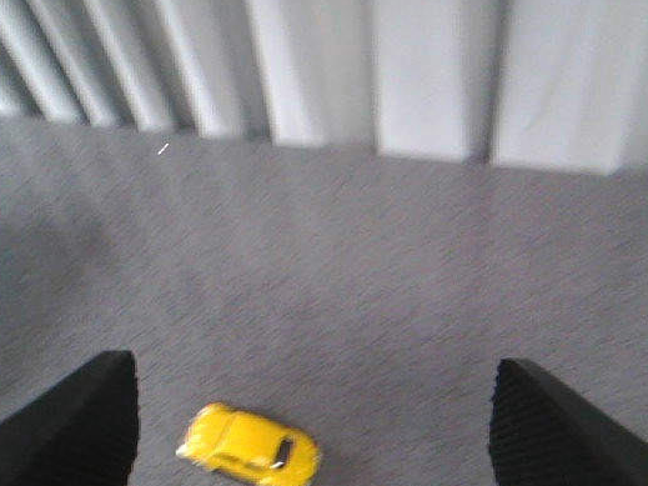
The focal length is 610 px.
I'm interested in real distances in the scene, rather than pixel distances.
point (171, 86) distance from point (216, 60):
104 millimetres
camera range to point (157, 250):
642 millimetres
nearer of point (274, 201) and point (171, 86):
point (274, 201)
